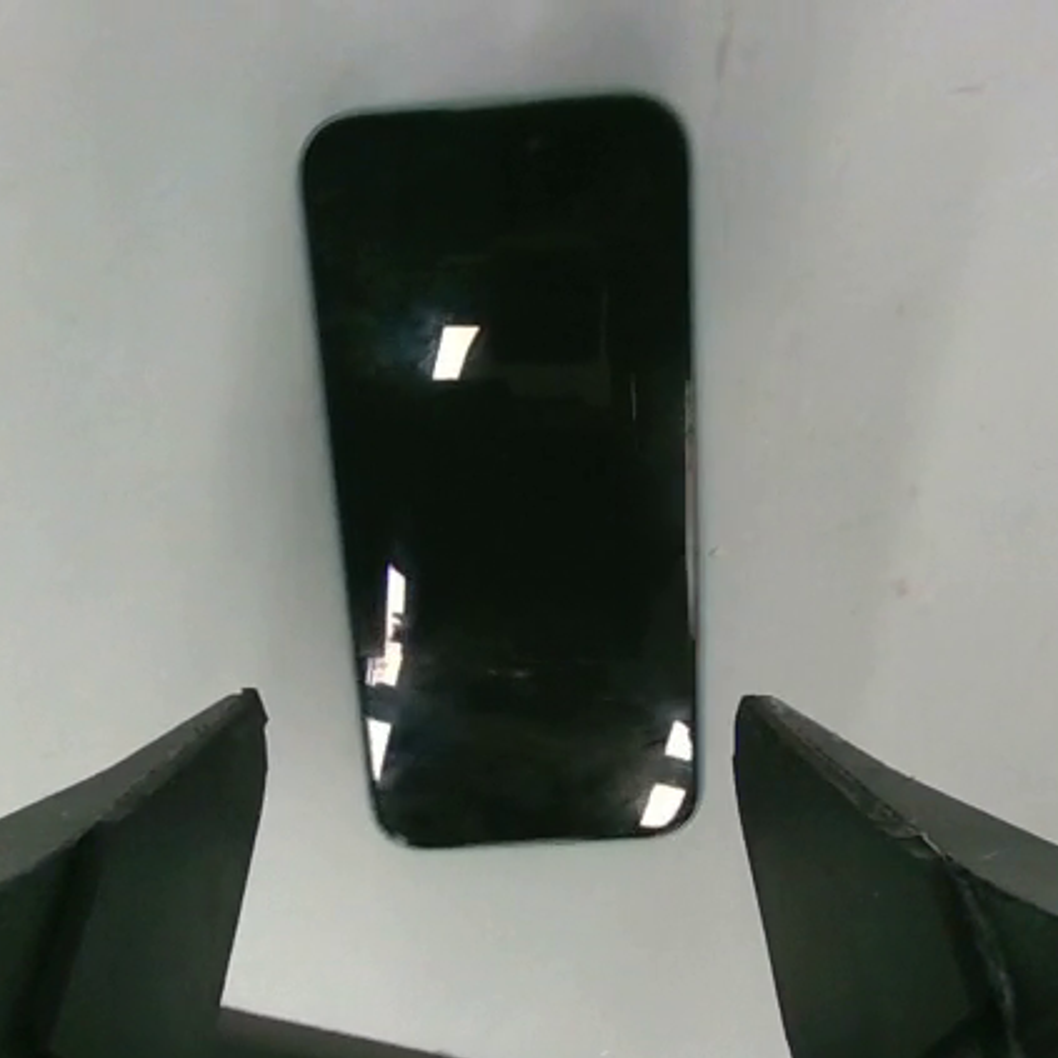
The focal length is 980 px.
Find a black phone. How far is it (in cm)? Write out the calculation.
Position in the image: (501, 461)
Endpoints: (490, 106), (543, 840)
Apparent size = √((543 - 490)² + (840 - 106)²) = 736 px
True size ≈ 14.6 cm
Distance from the camera = focal length · true size / apparent size = 980 · 14.6 / 736 = 19.4 cm
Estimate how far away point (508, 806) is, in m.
0.209
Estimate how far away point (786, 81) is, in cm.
17.7
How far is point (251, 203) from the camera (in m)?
0.183
